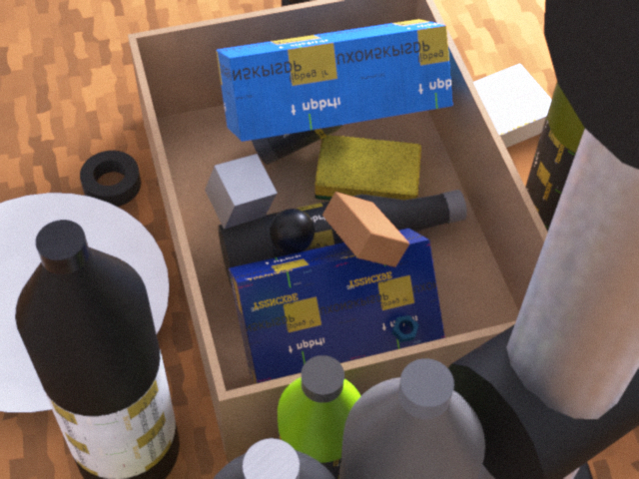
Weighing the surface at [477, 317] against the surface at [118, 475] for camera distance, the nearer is the surface at [118, 475].
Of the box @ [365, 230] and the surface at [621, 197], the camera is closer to the surface at [621, 197].
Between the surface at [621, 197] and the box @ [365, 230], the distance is 38.4 cm.
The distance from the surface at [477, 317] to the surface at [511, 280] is 4.7 cm.
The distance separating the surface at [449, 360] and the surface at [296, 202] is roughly 27.2 cm.
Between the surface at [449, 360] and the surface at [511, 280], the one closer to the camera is the surface at [449, 360].
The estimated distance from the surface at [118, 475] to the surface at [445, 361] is 27.5 cm.
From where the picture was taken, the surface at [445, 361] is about 83.9 cm away.
